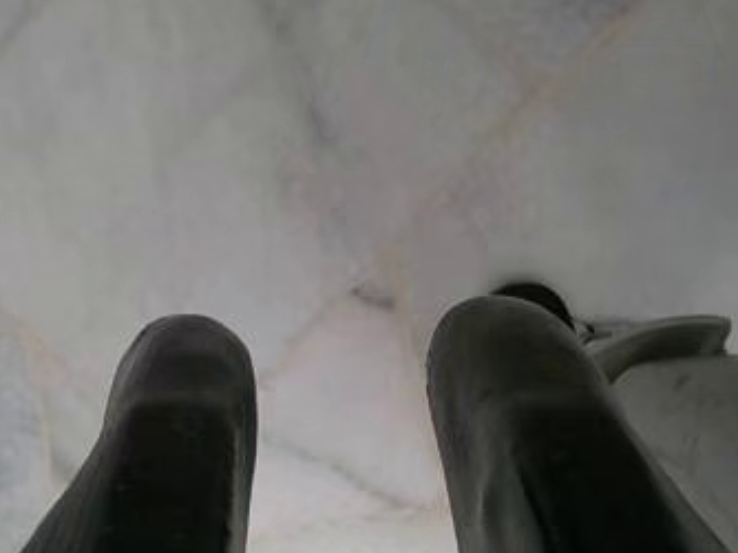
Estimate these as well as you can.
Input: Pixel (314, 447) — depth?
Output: The depth is 0.646 metres.
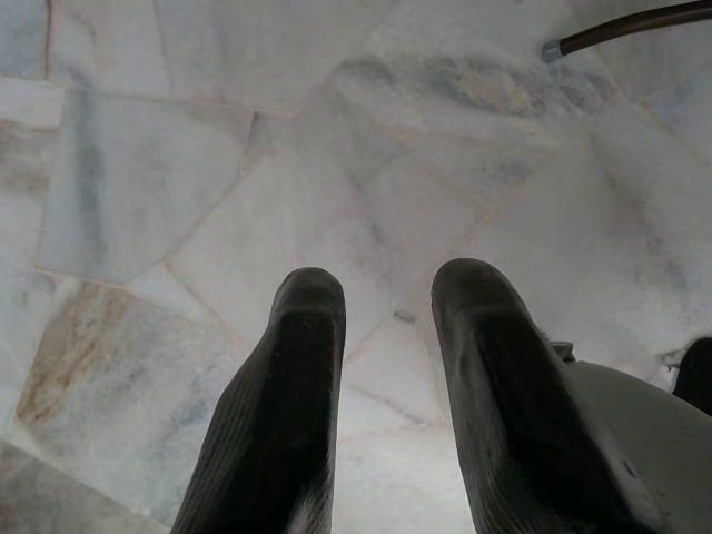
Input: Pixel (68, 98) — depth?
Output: The depth is 0.772 metres.
